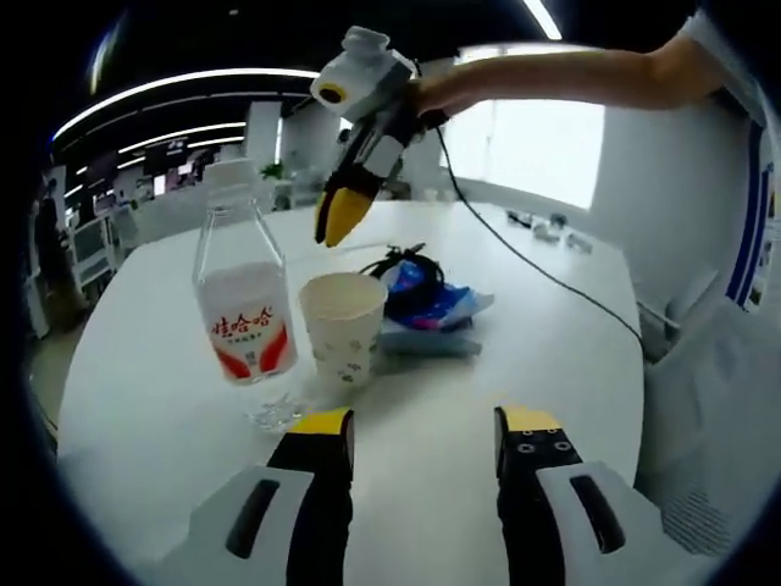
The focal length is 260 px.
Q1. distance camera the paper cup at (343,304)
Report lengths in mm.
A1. about 216 mm

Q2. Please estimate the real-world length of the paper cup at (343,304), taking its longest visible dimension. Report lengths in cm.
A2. about 9.7 cm

